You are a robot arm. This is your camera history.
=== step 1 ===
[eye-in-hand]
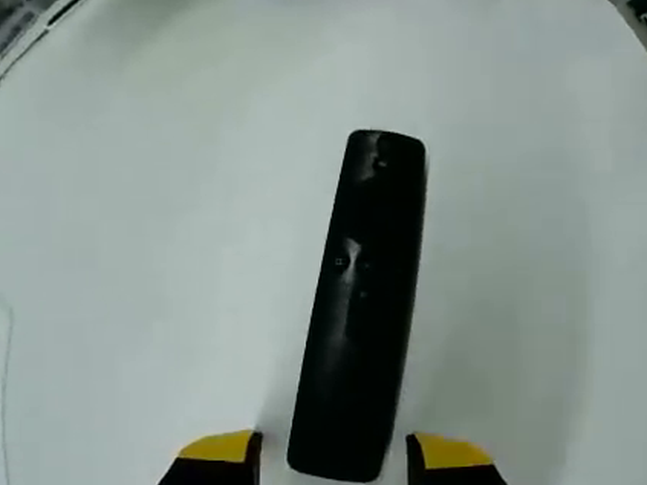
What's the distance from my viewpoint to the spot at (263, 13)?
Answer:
215 mm.
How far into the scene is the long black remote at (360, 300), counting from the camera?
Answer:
127 mm.
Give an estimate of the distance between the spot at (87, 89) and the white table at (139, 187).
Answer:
155 mm.
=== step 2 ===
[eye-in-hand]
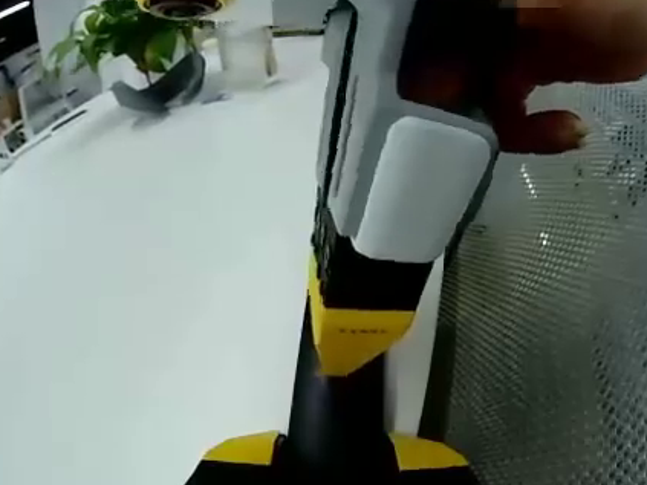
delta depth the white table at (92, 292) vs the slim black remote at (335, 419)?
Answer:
84 mm.
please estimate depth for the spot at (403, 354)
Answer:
145 mm.
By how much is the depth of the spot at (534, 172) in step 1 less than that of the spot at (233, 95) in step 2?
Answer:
342 mm.
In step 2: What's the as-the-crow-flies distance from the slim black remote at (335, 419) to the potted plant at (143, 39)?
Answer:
631 mm.
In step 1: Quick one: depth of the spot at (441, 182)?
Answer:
156 mm.
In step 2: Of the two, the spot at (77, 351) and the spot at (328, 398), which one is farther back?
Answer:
The spot at (77, 351).
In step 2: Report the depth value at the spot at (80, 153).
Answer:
405 mm.
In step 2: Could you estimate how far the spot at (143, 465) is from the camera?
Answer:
105 mm.
